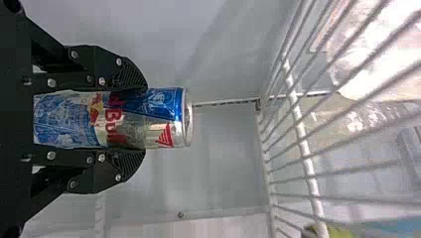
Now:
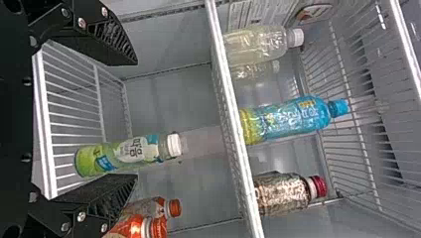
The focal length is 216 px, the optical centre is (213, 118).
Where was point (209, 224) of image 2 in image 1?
out of view
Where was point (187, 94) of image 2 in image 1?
[210, 149]
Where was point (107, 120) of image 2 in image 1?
hidden
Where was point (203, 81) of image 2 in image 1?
[238, 130]
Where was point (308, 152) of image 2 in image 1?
out of view
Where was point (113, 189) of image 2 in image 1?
on the gripper
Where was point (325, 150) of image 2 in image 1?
out of view
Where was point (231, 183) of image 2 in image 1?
out of view
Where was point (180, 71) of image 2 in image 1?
[202, 111]
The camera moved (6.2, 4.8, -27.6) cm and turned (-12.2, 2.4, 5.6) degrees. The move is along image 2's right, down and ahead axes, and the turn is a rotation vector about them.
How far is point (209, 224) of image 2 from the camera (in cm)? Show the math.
In image 1: out of view, so can't triangulate
Depth ≈ 64.1 cm
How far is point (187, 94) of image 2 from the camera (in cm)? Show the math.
In image 1: (210, 149)
Lens distortion: small
Without the rotation = (210, 149) rotated by (12.2, -2.4, -5.6) degrees = (202, 103)
Parallax in x = 202 − 187 = 15 px
Pixels from centre = 202 − 213 = -11 px
Depth = (focal length × move right − pixels from centre × move ahead) ÷ parallax = (216 × 6.2 − (-11) × (-27.6)) ÷ 15 = (1339.2 − 303.6) ÷ 15 = 1035.6 ÷ 15 = 69.0 cm
